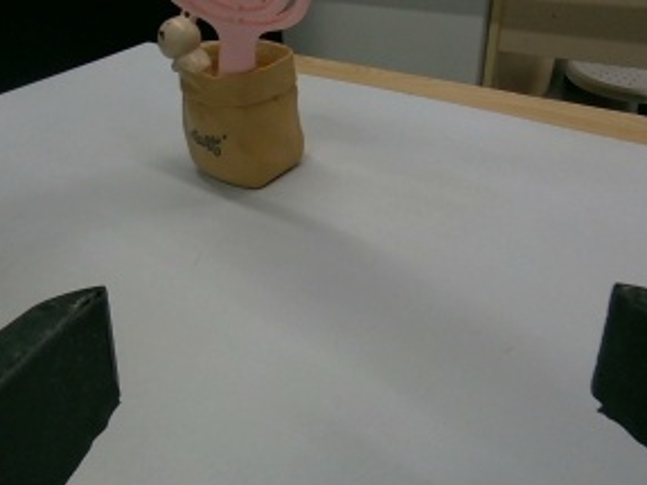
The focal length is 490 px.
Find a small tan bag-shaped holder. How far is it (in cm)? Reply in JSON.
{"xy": [240, 107], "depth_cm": 29.7}
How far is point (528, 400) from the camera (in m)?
0.190
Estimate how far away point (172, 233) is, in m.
0.302
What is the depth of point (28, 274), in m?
0.284
